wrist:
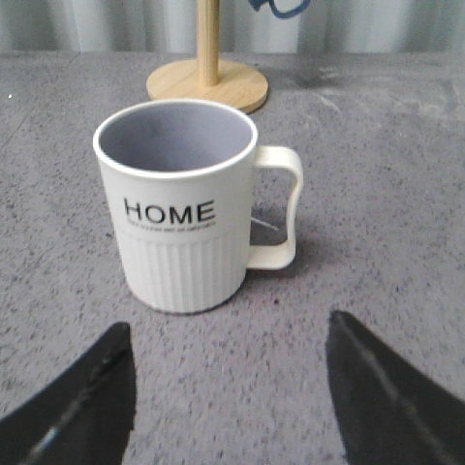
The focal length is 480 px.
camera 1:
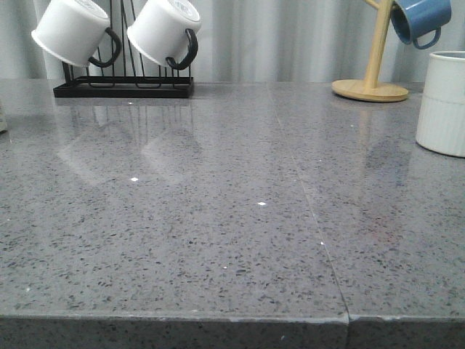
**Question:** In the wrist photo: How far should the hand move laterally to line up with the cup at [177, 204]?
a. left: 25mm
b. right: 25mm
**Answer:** a

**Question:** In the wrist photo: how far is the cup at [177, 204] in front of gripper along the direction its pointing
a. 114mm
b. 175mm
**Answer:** a

